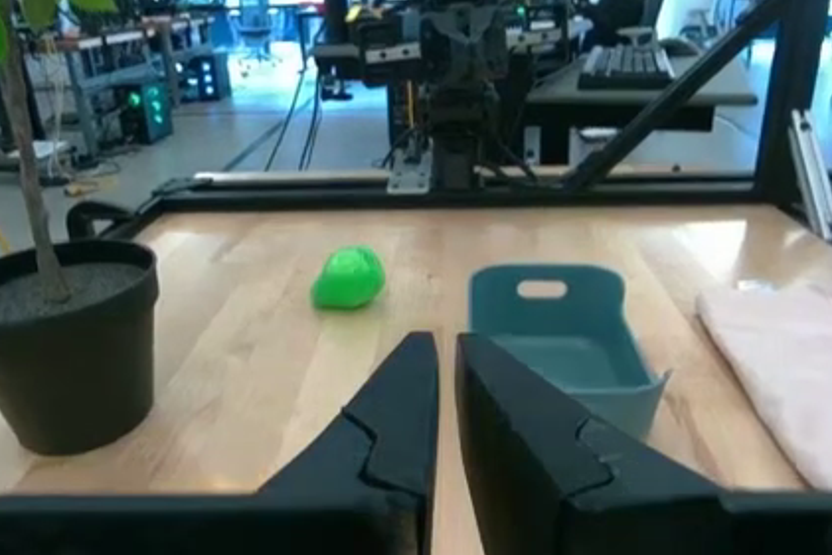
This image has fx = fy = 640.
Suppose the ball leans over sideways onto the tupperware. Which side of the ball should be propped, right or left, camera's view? right
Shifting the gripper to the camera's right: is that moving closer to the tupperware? yes
